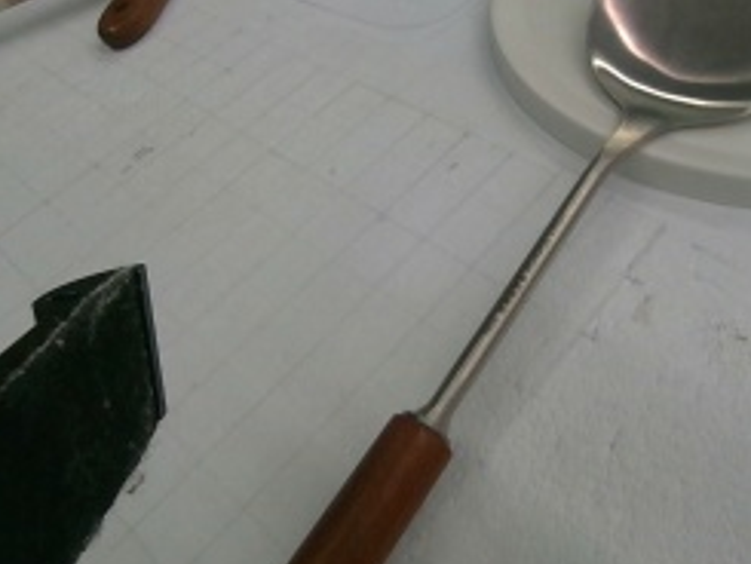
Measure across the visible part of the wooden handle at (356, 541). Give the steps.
True size: about 1.6 cm
Edges: (323, 518), (383, 560)
Apparent size = sqrt((383 - 323)^2 + (560 - 518)^2) = 73 px
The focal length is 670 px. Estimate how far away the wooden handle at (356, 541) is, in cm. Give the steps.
Depth = focal length * true size / apparent size = 670 * 1.6 / 73 = 14.7 cm
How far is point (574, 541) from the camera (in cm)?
15.6
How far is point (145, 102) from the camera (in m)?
0.29
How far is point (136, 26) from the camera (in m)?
0.32
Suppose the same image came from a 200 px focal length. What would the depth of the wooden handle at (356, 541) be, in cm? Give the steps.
Depth = focal length * true size / apparent size = 200 * 1.6 / 73 = 4.4 cm
